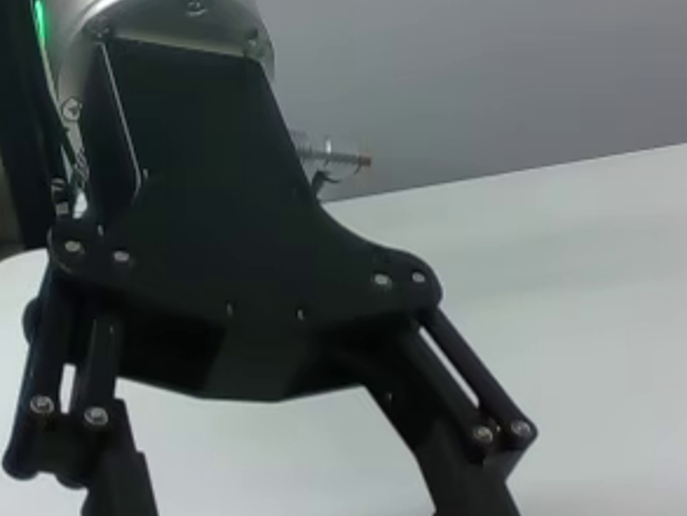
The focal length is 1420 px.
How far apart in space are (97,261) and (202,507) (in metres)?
0.191

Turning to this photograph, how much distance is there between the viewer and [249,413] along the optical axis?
1.785 feet

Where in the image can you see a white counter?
[674,496]

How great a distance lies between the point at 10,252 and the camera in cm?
251.2

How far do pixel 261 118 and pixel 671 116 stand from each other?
1.653 feet

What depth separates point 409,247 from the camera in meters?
0.658

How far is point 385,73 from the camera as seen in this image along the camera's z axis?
2.642ft

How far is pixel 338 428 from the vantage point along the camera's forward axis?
52.8cm

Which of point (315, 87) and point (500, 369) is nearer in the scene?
point (500, 369)

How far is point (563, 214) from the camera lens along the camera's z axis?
0.667m

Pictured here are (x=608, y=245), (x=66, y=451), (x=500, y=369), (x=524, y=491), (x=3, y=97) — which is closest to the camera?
(x=66, y=451)

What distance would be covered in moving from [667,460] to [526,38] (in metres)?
0.380

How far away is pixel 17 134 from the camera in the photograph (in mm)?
1176

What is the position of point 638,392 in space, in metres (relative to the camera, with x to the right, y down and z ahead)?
(0.105, 0.049, 0.522)

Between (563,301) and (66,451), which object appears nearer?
(66,451)

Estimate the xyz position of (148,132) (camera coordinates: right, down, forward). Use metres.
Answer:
(-0.050, -0.032, 0.365)

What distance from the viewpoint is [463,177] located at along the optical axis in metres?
0.838

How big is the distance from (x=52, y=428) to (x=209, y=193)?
3.13 inches
